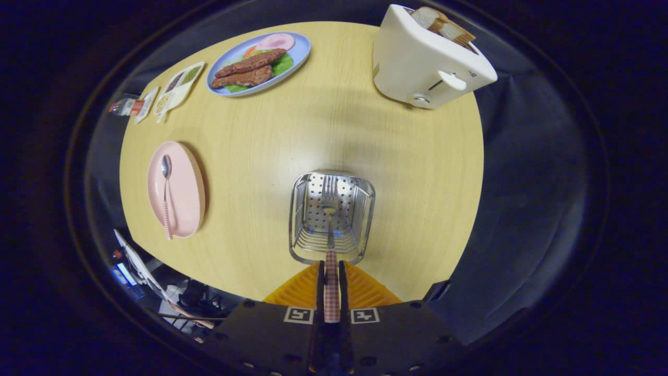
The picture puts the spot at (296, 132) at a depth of 0.232 m.
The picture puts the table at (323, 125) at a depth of 0.233 m.
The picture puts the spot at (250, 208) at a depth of 0.247 m.
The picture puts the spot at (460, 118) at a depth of 0.239 m.
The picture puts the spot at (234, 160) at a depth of 0.231 m.
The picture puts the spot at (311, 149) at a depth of 0.238 m.
